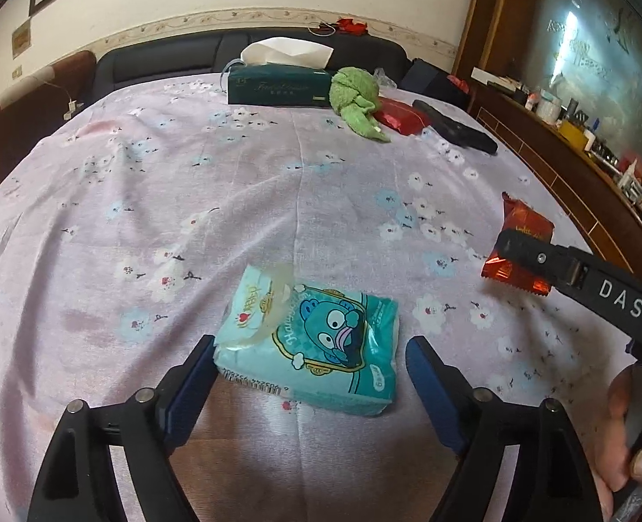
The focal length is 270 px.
[request] Let me know the depth of pixel (530, 398). In centimetres, please.
[reply] 12 cm
[request] Let me know the depth of pixel (292, 81). In centimetres, please.
[reply] 31 cm
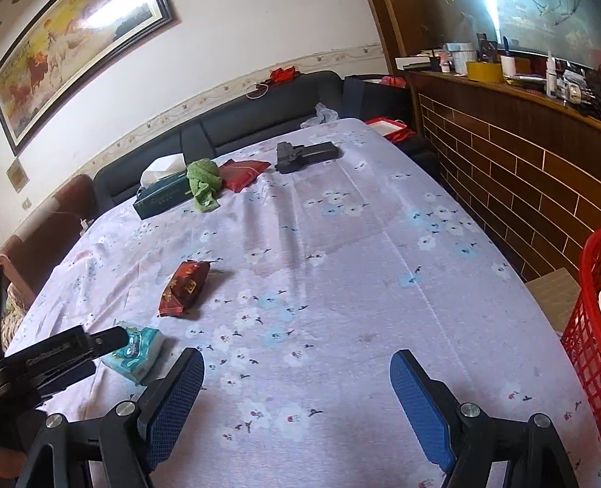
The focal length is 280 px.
[request] Let me know the depth of pixel (185, 235). In centimetres, please.
[reply] 39 cm
[request] Let me know the depth of pixel (436, 157). In centimetres, please.
[reply] 99 cm
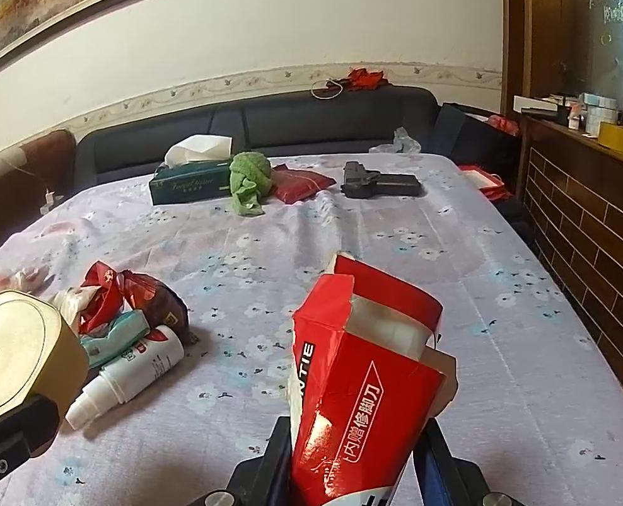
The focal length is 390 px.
[request] Let me know the depth of pixel (602, 499). In centimetres, please.
[reply] 13 cm
[request] Let me know the depth of pixel (226, 285). In centimetres, please.
[reply] 36 cm
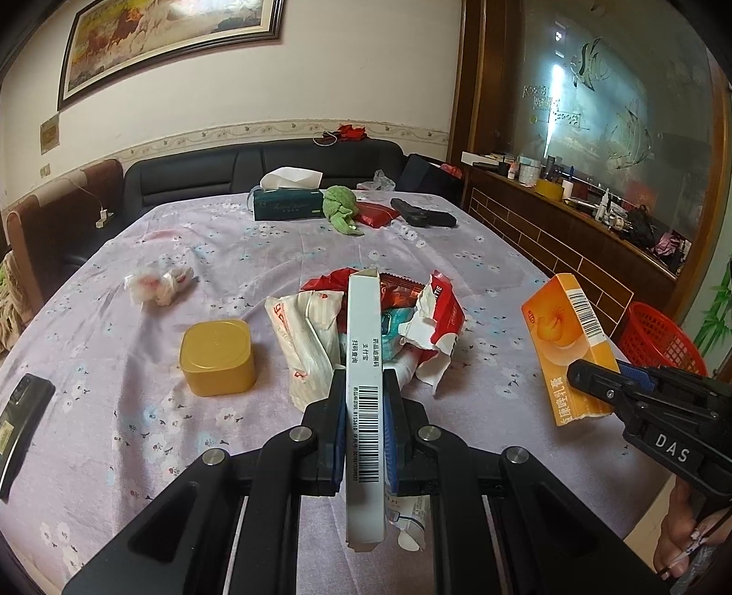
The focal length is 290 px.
[request] Let me know the depth of pixel (577, 315). In centimetres, please.
[reply] 15 cm
[request] Let me know the depth of pixel (166, 154). In centimetres, please.
[reply] 137 cm
